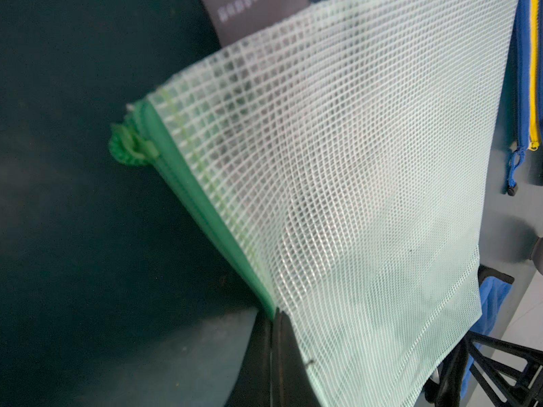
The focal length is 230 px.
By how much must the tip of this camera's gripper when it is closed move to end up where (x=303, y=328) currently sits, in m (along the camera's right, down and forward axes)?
(0.013, 0.008, 0.015)

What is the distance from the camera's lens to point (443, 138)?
12.9 centimetres

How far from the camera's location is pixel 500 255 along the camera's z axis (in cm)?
31.2

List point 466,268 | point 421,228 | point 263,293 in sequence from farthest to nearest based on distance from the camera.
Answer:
point 466,268, point 421,228, point 263,293

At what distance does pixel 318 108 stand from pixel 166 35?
48 millimetres

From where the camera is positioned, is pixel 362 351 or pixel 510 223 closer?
pixel 362 351

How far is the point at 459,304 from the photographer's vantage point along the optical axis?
228 mm

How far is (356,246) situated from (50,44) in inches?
4.82

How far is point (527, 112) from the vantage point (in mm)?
191

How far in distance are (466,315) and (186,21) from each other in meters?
0.338

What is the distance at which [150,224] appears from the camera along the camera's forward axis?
70 millimetres

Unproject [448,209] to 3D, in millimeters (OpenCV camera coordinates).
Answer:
(125, 4, 158)

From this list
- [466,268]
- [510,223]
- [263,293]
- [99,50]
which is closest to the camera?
[99,50]

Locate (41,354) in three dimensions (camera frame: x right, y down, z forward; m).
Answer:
(-0.064, 0.039, 0.065)

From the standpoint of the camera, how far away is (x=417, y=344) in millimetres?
197

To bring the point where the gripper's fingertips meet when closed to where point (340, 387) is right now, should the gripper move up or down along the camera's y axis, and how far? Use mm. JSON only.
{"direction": "down", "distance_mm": 59}

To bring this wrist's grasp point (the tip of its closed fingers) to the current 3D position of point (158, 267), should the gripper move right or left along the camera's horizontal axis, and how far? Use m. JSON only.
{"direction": "left", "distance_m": 0.039}

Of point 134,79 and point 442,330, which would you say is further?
point 442,330

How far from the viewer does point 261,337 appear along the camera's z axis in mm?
79

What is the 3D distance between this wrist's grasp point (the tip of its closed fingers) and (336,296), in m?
0.038

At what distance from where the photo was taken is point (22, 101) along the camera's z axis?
0.165 feet

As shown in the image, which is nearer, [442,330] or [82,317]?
[82,317]

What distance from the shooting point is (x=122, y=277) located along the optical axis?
7.0cm

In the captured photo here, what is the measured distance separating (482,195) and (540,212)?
1.129 ft

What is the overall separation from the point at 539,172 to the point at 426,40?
36.3 cm

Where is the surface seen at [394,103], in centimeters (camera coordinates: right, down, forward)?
(5.4, -4.1, 9.7)

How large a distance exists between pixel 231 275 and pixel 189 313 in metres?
0.019
